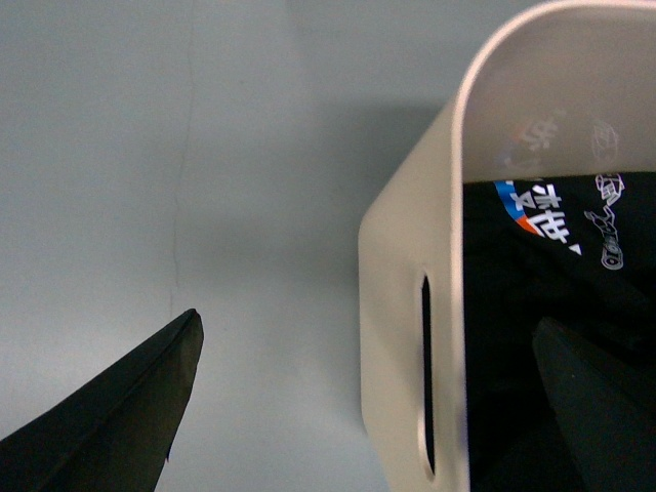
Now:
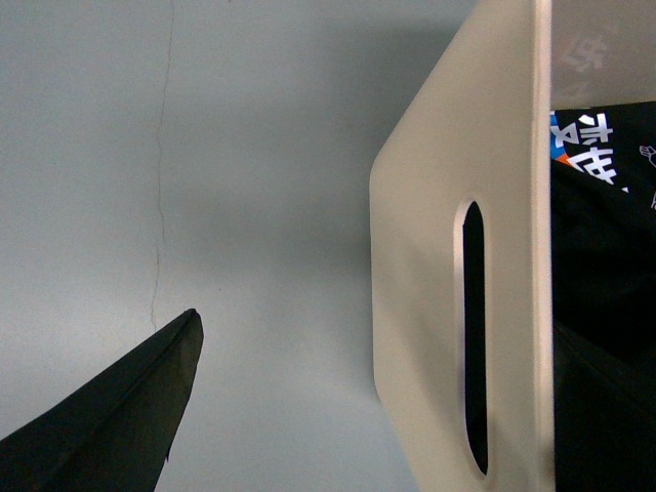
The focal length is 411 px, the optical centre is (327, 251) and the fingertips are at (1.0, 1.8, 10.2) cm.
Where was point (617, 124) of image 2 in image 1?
[564, 194]
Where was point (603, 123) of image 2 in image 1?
[552, 192]
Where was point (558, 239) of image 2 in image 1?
[518, 289]
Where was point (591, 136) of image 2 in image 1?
[545, 202]
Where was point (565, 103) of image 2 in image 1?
[522, 173]
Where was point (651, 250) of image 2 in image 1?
[597, 299]
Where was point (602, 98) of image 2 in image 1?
[551, 171]
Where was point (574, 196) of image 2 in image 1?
[530, 253]
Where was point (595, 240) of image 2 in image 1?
[549, 288]
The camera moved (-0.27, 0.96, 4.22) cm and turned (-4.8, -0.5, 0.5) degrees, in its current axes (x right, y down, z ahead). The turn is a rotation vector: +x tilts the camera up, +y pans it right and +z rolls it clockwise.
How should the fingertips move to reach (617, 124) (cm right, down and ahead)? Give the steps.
In image 1: (564, 194)
Lens distortion: small
With the camera's turn undone = (564, 194) rotated by (4.8, 0.5, -0.5) degrees = (572, 156)
Disparity in x = 572 − 617 = -45 px
Pixels from centre = 572 − 327 = 245 px
Depth = (focal length × move right − pixels from centre × move ahead) / disparity = (411 × (-0.27) − 245 × 4.22) / (-45) = (-110.97 − 1033.9) / (-45) = -1144.87 / (-45) = 25.4 cm
Right of the camera ≈ 18.2 cm
Down from the camera ≈ -7.9 cm
Offset = (right, down, depth) − fingertips = (18.2, -7.9, 25.4) − (1.0, 1.8, 10.2) = (17.2, -9.7, 15.2) cm
Between the fingers? no
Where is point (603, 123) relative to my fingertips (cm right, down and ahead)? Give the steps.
In image 1: (552, 192)
Lens distortion: small
With the camera's turn undone = (552, 192) rotated by (4.8, 0.5, -0.5) degrees = (560, 154)
Disparity in x = 560 − 603 = -43 px
Pixels from centre = 560 − 327 = 233 px
Depth = (focal length × move right − pixels from centre × move ahead) / disparity = (411 × (-0.27) − 233 × 4.22) / (-43) = (-110.97 − 983.26) / (-43) = -1094.23 / (-43) = 25.4 cm
Right of the camera ≈ 17.3 cm
Down from the camera ≈ -8.0 cm
Offset = (right, down, depth) − fingertips = (17.3, -8.0, 25.4) − (1.0, 1.8, 10.2) = (16.3, -9.8, 15.2) cm
Between the fingers? no
